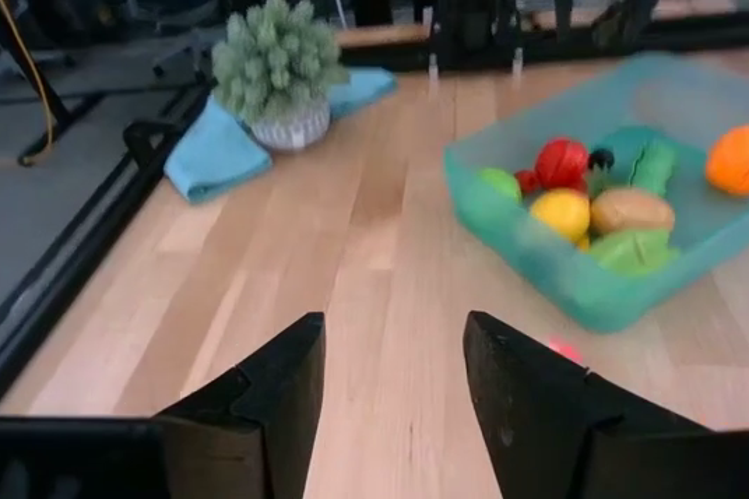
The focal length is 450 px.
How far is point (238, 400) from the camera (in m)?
0.064
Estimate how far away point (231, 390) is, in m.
0.066
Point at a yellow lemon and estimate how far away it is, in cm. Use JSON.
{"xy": [561, 208], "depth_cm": 33.8}
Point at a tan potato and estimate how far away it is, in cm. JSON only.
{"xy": [625, 208], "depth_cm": 33.5}
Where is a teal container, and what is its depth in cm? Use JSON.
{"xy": [665, 98], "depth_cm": 43.1}
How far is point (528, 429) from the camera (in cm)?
7.4
